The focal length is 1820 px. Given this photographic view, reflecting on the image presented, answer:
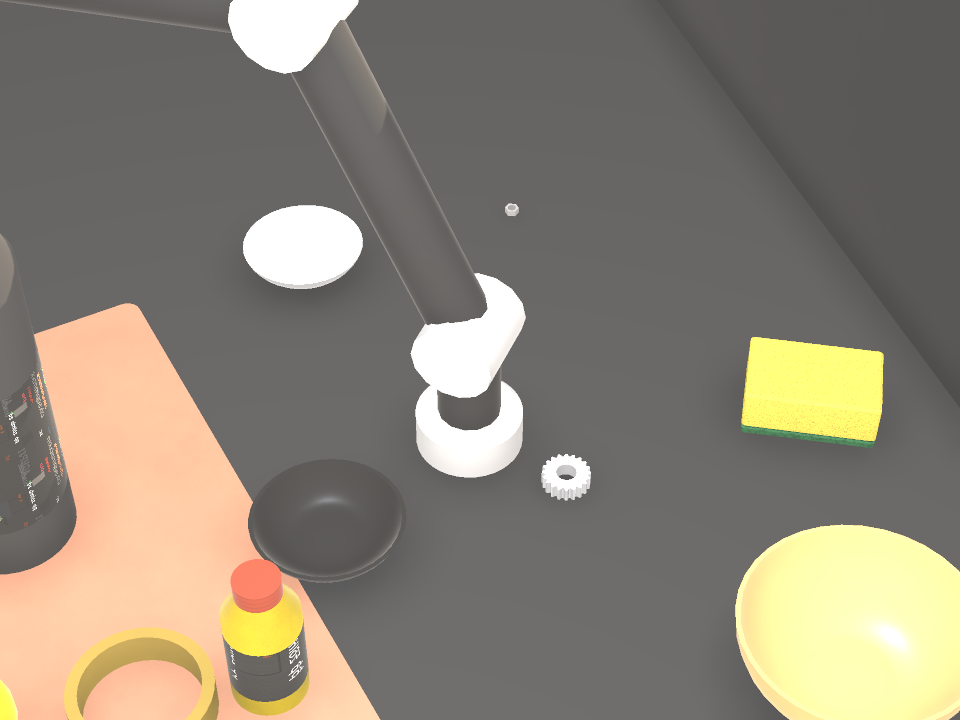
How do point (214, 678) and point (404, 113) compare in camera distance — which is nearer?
point (214, 678)

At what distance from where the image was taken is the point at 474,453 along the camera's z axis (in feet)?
4.08

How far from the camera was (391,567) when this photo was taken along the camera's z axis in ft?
3.97

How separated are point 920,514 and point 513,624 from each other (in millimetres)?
293

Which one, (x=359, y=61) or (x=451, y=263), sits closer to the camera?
(x=359, y=61)

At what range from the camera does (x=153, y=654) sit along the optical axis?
1153mm

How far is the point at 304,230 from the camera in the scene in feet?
4.72

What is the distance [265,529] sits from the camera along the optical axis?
47.86 inches

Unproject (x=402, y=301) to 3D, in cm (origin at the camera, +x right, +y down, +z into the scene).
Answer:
(-5.9, -4.5, 139.2)

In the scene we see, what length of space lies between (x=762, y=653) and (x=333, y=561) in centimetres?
28.6

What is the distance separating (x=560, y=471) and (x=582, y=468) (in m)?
0.02

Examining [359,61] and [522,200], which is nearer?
[359,61]

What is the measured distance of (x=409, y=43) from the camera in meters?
1.63

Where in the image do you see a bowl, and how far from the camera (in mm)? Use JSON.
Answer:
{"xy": [303, 246], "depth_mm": 1431}

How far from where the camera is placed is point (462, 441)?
124.2 cm

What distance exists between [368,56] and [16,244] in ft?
1.20

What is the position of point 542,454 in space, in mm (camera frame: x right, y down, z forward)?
(44, 66, 1281)

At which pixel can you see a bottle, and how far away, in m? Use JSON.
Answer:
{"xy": [264, 640], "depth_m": 1.076}

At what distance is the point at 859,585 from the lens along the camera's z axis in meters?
1.17
